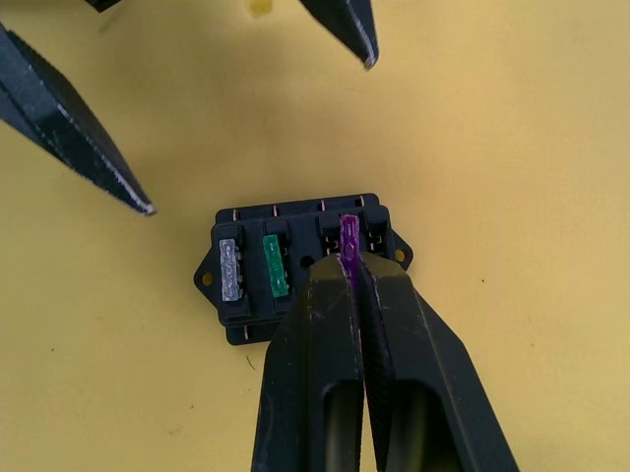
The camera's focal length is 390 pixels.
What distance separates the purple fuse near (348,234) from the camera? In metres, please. 0.105 m or so.
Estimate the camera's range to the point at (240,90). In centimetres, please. Around 16.1 cm.
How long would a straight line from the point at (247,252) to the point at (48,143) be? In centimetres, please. ~6.7 cm
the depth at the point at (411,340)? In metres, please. Looks like 0.064 m.
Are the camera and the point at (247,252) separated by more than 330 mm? no
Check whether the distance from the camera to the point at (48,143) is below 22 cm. yes
